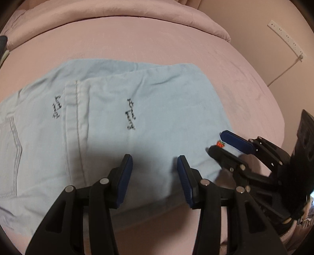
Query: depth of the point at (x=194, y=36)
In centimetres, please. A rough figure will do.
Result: Estimated at 36 cm.
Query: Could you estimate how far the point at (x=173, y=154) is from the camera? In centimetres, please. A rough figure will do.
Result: About 13 cm from the camera.
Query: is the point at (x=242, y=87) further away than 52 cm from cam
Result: nope
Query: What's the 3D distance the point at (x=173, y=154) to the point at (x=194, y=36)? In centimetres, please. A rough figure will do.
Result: Estimated: 46 cm.
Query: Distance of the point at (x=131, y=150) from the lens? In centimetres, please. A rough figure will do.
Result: I'd say 12 cm.
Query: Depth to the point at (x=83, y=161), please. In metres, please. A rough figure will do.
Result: 0.10 m.
